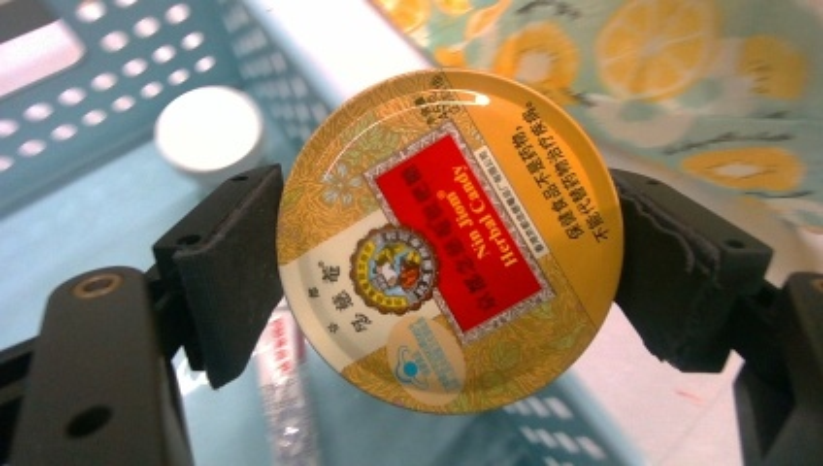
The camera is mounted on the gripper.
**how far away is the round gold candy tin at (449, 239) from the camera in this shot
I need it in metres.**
0.078 metres

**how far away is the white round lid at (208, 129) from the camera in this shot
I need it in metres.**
0.170 metres

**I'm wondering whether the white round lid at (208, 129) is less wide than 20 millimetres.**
no

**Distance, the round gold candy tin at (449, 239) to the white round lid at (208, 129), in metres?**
0.135 metres

